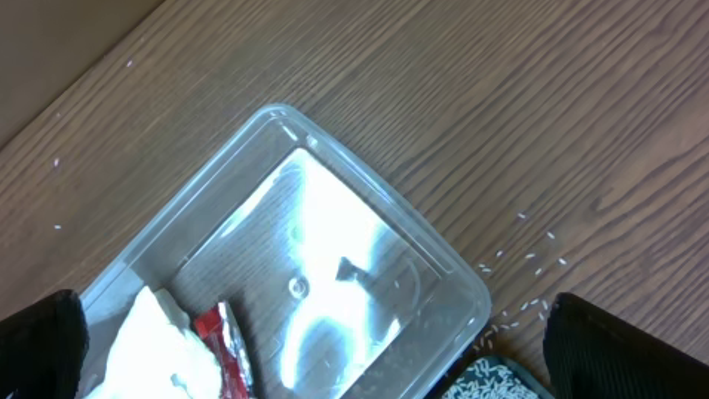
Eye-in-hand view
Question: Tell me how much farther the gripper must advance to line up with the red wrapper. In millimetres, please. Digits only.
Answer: 193

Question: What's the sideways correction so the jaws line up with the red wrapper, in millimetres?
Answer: left by 72

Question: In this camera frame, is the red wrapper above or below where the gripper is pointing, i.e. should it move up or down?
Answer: down

